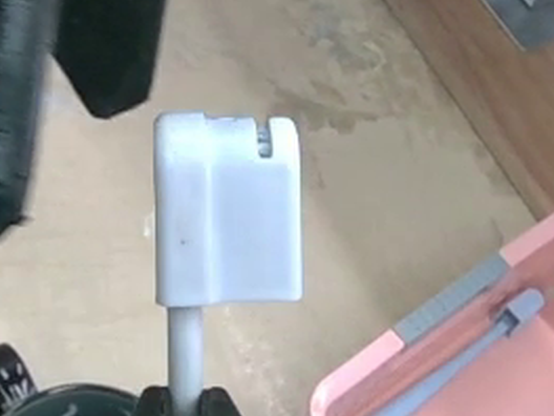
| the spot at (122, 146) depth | 22.3 in |
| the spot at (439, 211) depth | 23.6 in |
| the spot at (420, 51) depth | 26.3 in |
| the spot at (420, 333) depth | 17.8 in |
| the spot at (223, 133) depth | 5.1 in |
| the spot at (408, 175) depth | 23.9 in |
